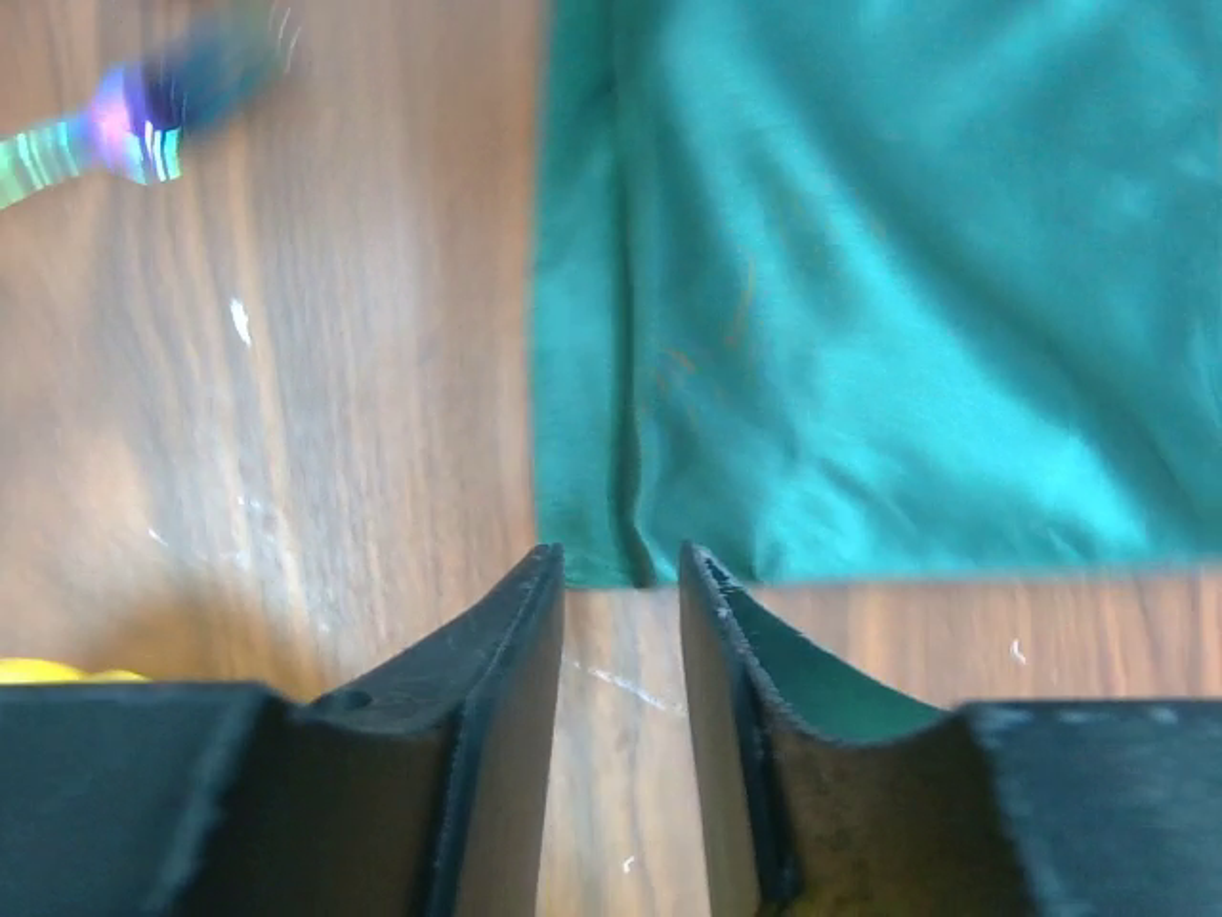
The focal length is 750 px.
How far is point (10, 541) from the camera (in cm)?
20.5
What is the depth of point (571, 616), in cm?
23.6
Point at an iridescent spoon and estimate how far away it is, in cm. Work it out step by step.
Location: (155, 104)
Endpoints: (118, 66), (179, 172)
Apparent span = √((179 − 118)² + (172 − 66)²) = 122 px
True span ≈ 3.3 cm
Distance from the camera = focal length × true span ÷ apparent span = 750 × 3.3 ÷ 122 = 20.3 cm
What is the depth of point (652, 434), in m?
0.239
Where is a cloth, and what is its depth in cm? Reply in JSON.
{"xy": [875, 319], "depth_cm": 25.4}
